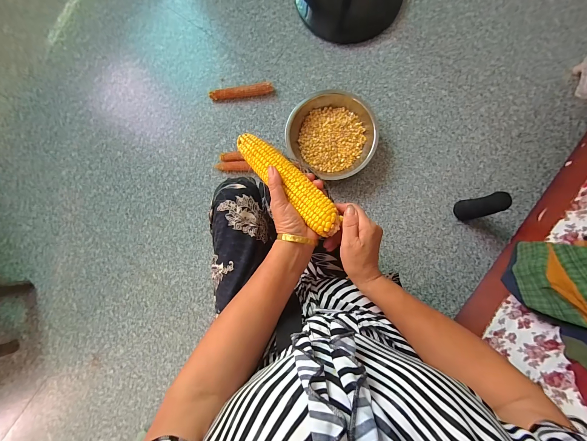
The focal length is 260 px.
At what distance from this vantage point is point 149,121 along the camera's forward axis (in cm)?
94.1

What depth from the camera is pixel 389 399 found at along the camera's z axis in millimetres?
185

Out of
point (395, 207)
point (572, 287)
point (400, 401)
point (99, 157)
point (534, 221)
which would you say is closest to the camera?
point (400, 401)

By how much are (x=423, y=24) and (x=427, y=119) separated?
1.113 feet

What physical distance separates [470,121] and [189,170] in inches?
37.72

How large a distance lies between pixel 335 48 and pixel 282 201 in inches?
32.07

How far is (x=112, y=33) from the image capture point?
1003 mm

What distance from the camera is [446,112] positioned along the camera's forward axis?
34.11 inches

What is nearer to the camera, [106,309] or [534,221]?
[534,221]

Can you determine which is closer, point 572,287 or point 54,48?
point 572,287

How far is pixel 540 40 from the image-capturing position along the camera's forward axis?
86.1cm

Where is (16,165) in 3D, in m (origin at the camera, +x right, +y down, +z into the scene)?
(-1.041, -0.208, 0.977)

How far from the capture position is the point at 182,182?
0.91 m

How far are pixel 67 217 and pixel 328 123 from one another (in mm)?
978

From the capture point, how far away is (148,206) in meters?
0.91

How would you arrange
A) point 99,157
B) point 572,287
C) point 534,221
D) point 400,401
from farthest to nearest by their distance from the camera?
point 99,157 → point 534,221 → point 572,287 → point 400,401

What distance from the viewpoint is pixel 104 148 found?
0.95 m

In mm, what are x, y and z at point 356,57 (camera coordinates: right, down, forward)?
(219, -563, 900)

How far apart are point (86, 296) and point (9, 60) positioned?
99.1 cm

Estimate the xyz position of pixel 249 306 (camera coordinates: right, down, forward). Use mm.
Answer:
(-52, 103, 311)

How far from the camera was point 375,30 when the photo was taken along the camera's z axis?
3.376 ft

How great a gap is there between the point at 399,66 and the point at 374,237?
81.7 cm

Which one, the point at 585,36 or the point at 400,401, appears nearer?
the point at 400,401
